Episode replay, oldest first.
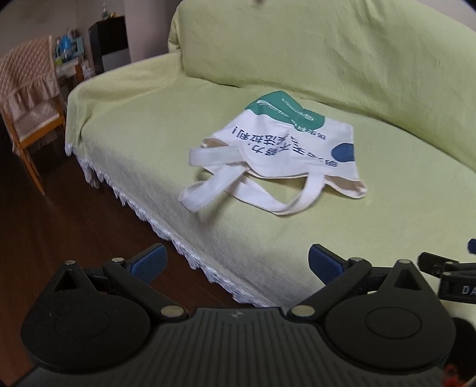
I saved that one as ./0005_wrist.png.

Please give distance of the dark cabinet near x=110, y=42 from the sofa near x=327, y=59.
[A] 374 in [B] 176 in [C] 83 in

C

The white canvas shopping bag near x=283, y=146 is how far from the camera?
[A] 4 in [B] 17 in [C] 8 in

B

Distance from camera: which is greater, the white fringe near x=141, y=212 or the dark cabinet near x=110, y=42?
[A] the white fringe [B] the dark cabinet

B

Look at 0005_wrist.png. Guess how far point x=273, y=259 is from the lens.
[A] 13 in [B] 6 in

A

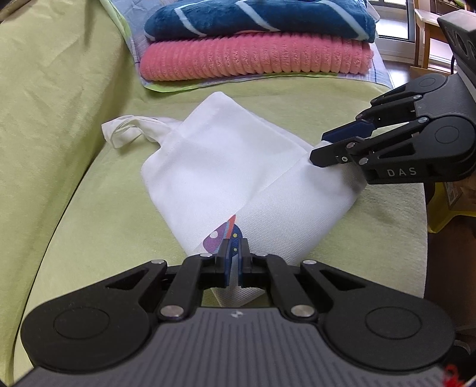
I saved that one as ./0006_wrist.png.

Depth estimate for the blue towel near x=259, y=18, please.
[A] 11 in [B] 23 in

A

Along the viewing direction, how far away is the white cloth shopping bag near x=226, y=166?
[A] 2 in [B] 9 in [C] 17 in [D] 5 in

B

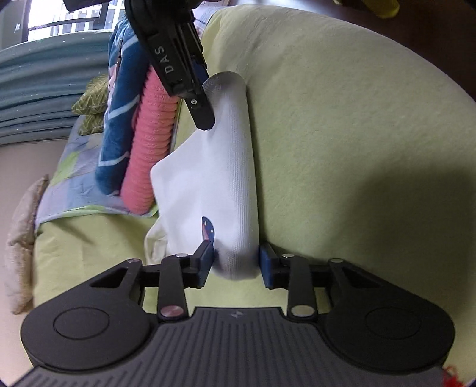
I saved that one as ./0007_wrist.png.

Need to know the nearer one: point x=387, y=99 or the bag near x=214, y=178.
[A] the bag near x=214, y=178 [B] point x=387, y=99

B

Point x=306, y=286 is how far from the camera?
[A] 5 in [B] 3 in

B

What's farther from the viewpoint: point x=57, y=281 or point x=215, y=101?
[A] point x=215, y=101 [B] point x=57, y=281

B

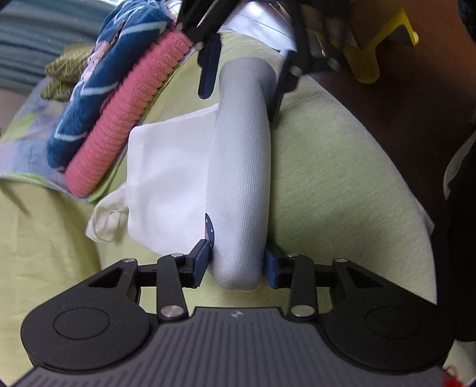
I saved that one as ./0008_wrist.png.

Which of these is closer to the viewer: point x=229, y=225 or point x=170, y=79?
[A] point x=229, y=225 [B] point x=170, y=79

A

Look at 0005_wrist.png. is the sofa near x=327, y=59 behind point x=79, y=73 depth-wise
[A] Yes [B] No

B

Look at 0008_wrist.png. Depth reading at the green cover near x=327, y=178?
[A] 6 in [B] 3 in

A

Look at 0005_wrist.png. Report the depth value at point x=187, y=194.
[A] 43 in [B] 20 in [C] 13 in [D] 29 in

C

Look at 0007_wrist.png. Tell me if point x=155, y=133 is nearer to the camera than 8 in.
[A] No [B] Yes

A

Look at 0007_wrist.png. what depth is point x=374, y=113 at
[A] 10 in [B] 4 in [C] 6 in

B

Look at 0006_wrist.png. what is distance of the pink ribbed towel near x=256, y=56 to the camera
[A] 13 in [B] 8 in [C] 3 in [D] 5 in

A

